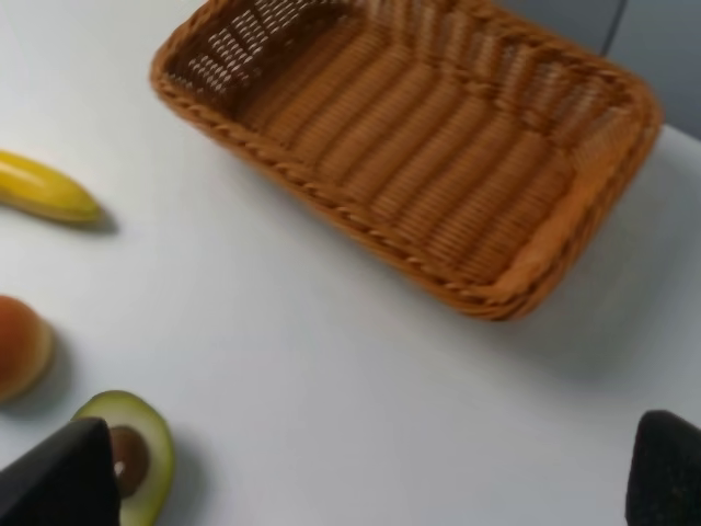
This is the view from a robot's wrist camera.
**Question:** Which is closer: the point at x=480, y=487, the point at x=315, y=167? Reply in plain English.
**Answer:** Going with the point at x=480, y=487.

**Question:** depth from camera for the point at x=110, y=278
(in inches) Reply in plain English.
**Answer:** 17.9 inches.

**Question:** Where along the depth axis is the point at x=544, y=121, counting from the camera (inches)? Reply in plain English.
**Answer:** Depth: 18.2 inches.

